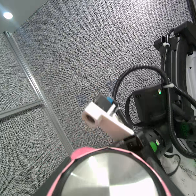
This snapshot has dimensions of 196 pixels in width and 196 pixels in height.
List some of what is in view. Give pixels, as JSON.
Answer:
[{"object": "silver lid", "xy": [108, 174]}]

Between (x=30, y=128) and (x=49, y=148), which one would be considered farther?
(x=49, y=148)

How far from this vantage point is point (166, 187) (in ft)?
0.194

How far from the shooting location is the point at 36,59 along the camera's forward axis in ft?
2.584

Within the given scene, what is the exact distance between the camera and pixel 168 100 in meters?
0.203

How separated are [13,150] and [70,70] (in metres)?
0.506

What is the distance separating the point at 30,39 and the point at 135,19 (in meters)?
0.671

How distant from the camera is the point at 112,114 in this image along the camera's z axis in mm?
189

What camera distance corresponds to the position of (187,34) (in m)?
0.258

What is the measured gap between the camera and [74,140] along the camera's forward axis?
0.847 m

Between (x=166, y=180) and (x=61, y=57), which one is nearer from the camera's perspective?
(x=166, y=180)

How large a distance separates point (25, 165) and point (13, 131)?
7.02 inches

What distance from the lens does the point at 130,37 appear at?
1.987 feet

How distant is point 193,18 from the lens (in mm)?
519

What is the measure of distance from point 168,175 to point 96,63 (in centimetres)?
61.1

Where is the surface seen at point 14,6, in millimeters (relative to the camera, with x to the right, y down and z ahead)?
(-445, -465, 640)

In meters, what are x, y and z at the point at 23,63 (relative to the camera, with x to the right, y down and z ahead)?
(-0.506, -0.223, 0.797)

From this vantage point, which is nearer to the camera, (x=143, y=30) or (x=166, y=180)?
(x=166, y=180)
